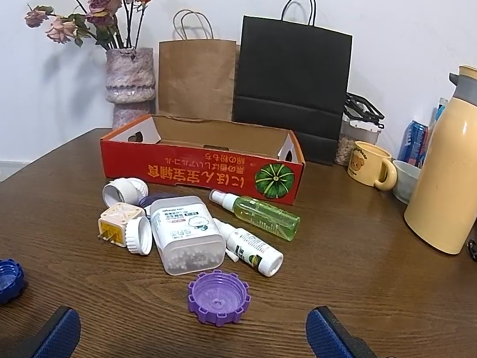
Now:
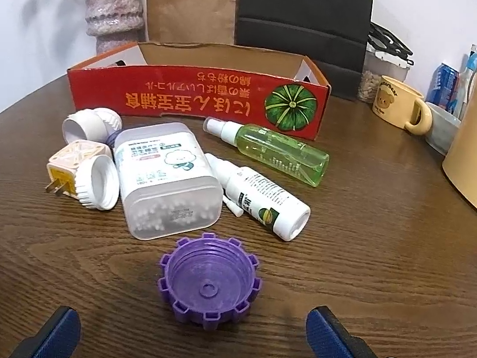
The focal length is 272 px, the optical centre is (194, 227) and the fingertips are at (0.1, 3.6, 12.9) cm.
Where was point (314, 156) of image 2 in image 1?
[289, 218]
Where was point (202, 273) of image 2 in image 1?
[213, 295]
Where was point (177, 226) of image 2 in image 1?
[195, 267]
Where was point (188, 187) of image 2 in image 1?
[204, 241]
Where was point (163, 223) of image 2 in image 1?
[186, 264]
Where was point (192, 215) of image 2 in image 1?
[205, 259]
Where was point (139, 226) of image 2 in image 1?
[171, 266]
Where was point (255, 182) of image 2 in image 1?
[246, 238]
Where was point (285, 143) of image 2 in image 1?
[269, 209]
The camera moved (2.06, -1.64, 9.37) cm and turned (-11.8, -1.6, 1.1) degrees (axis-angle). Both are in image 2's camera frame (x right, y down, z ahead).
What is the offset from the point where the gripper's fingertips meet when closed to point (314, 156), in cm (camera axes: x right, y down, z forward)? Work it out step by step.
Match in image 1: (289, 218)
Lens distortion: too large to triangulate
Estimated depth ~ 20.8 cm
Right of the camera ~ 10.2 cm
Down from the camera ~ -6.0 cm
From the fingertips = (right, down, depth) - fingertips = (10.2, -6.0, 20.8) - (0.1, 3.6, 12.9) = (10.1, -9.6, 7.9) cm
If I closed now, would that point be between the fingertips? no
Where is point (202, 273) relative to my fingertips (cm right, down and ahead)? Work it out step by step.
Match in image 1: (213, 295)
Lens distortion: small
Without the rotation = (213, 295) rotated by (11.8, 1.6, -1.1) degrees = (221, 237)
Shift in y = 237 - 273 = -36 px
Pixels from centre = 237 - 227 = 10 px
Depth = (focal length * move down - pixels from centre * move ahead) / shift = (272 * (-1.64) - 10 * 9.37) / (-36) = (-446.08 - 93.7) / (-36) = -539.78 / (-36) = 15.0 cm
Right of the camera = (x - centre x) * depth / focal length = (202 - 194) * 15.0 / 272 = 0.4 cm
Down from the camera = (y - centre y) * depth / focal length = (273 - 227) * 15.0 / 272 = 2.5 cm
From the fingertips = (right, down, depth) - fingertips = (0.4, 2.5, 15.0) - (0.1, 3.6, 12.9) = (0.3, -1.1, 2.1) cm
If I closed now, would that point be between the fingertips? no
